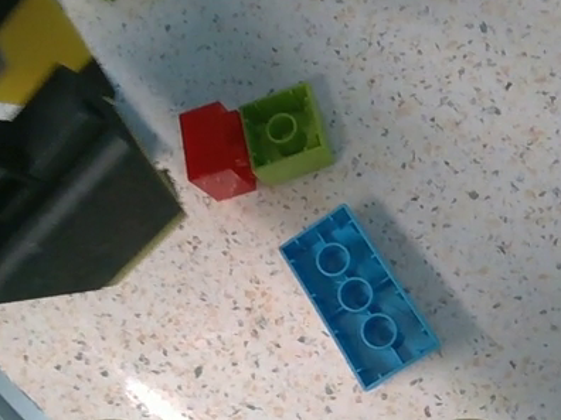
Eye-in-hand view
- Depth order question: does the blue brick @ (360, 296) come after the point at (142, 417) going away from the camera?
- nope
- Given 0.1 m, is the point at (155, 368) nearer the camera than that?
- nope
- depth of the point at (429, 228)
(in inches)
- 8.8 in
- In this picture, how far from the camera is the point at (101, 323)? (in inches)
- 10.2 in
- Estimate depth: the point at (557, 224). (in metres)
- 0.210 m
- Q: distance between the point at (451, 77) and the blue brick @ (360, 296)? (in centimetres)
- 10.3 cm
